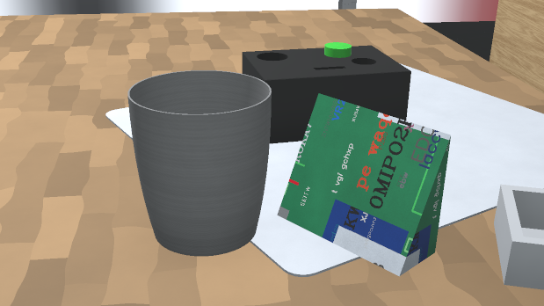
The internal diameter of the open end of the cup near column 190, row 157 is 93 mm.
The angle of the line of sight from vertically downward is 67 degrees.
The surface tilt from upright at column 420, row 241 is 0 degrees.
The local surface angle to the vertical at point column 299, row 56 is 90 degrees.
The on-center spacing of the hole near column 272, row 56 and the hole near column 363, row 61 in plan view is 95 mm.
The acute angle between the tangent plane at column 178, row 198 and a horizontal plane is 84 degrees.
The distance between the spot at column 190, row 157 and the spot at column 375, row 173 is 130 mm.
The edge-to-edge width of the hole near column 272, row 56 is 33 mm.
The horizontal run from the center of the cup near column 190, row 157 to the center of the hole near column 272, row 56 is 250 mm.
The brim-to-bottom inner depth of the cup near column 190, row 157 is 101 mm.
